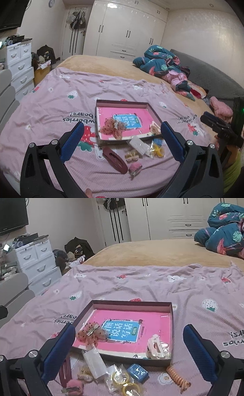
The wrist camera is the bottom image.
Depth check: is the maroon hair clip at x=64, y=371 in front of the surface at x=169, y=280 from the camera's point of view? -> Yes.
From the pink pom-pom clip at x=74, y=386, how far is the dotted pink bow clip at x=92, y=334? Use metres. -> Approximately 0.171 m.
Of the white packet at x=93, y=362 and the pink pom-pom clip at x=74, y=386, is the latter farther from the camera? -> No.
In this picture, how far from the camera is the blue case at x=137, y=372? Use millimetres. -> Approximately 269 mm.
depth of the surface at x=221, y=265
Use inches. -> Approximately 27.6 in.
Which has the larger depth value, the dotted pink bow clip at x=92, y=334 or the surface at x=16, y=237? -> The surface at x=16, y=237.
